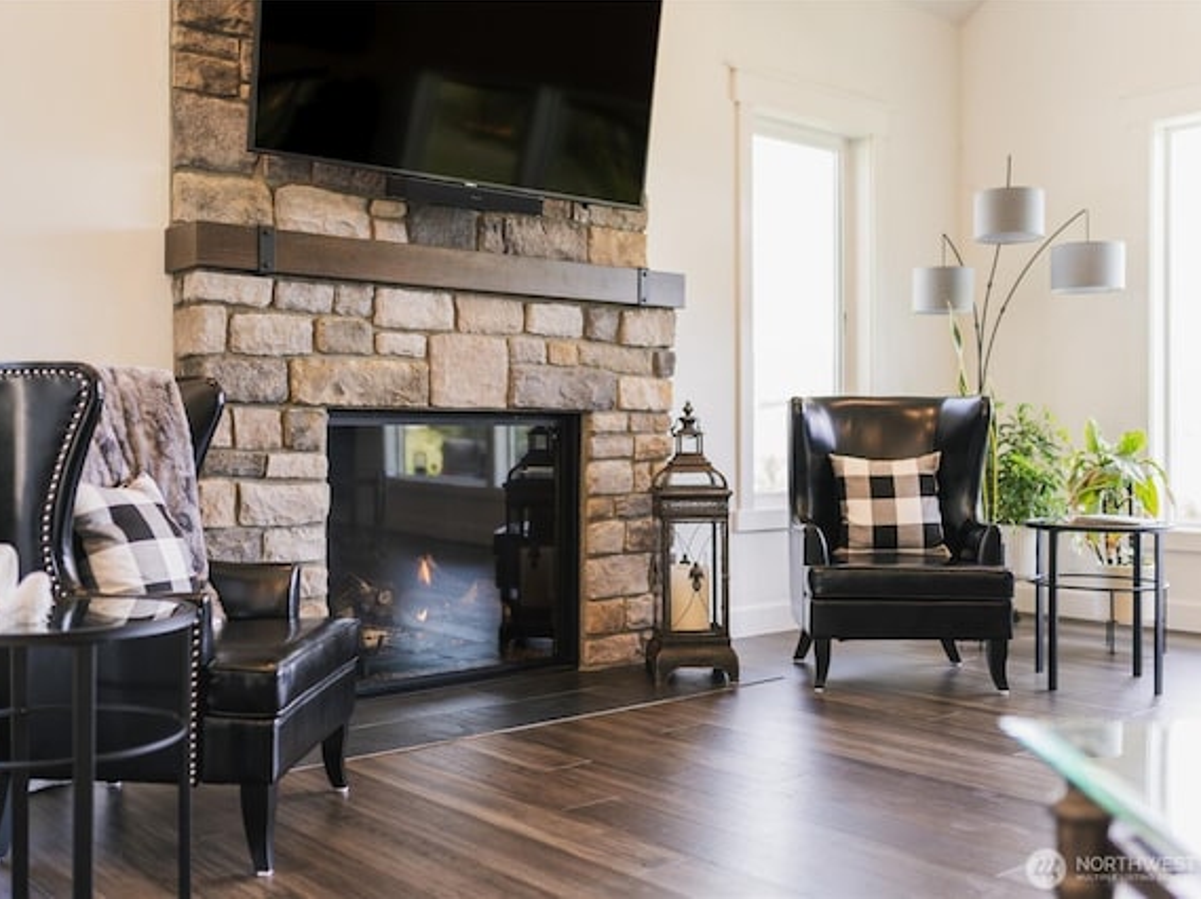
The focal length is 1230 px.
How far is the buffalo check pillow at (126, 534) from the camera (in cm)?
274.0
